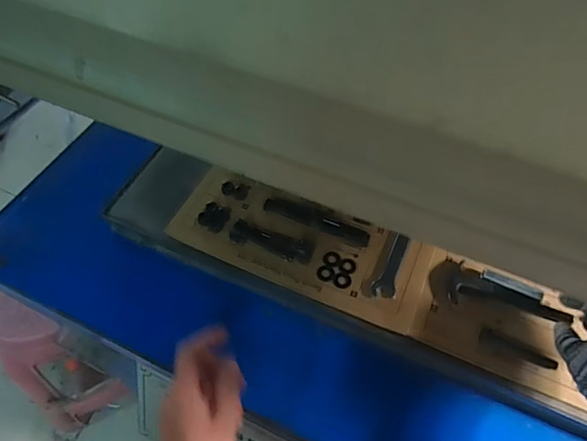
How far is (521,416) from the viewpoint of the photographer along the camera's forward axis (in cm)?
47.1

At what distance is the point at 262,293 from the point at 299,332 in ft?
0.212

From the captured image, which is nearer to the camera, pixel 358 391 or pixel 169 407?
pixel 169 407

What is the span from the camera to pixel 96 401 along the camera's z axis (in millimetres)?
1286

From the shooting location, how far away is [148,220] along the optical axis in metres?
0.587

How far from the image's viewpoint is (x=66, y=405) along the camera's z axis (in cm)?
126.8

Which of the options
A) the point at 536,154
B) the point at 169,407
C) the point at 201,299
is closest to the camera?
the point at 536,154

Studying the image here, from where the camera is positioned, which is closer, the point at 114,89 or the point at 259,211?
the point at 114,89

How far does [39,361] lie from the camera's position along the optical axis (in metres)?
1.078

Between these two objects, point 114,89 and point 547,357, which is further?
point 547,357

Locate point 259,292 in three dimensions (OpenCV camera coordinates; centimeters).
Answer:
(-4.1, 8.6, 54.2)

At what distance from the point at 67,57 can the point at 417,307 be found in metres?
0.421

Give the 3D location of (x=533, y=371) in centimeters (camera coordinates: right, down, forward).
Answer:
(24.8, 15.7, 46.7)

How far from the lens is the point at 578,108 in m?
0.134

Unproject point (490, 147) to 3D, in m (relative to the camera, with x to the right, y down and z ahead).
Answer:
(0.063, -0.023, 0.144)

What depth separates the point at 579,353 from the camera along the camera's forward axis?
1.344 feet

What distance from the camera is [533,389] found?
1.510 feet

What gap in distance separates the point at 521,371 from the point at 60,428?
1407mm

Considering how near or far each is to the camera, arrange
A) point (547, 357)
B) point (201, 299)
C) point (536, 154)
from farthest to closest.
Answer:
point (201, 299) → point (547, 357) → point (536, 154)

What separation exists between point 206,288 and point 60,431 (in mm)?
1162

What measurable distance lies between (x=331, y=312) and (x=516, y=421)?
22.1cm

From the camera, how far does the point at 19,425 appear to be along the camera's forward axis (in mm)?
1408
